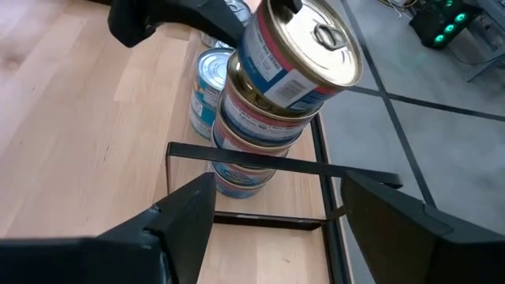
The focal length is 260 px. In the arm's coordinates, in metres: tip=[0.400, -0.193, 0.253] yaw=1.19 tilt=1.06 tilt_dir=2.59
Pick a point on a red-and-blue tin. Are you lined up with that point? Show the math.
Red-and-blue tin: at (296, 55)
Where the gripper would land, going straight down: below the image
Gap right in the image ~ 0.011 m
Gap up in the image ~ 0.078 m
Image right, in the arm's axes = (cos(yaw), sin(yaw)) = (cos(1.19), sin(1.19)) = (0.372, 0.928)
Image up, in the arm's axes = (-sin(yaw), cos(yaw)) = (-0.928, 0.372)
Move = gap right * image right + gap up * image up = 0.011 * (0.372, 0.928) + 0.078 * (-0.928, 0.372) = (-0.068, 0.039) m
New position = tip + move = (0.400, -0.193) + (-0.068, 0.039) = (0.332, -0.154) m
Distance to move = sqrt((-0.068)**2 + 0.039**2) = 0.078 m
Lined up (within 0.02 m)? 0.078 >= 0.02, so no
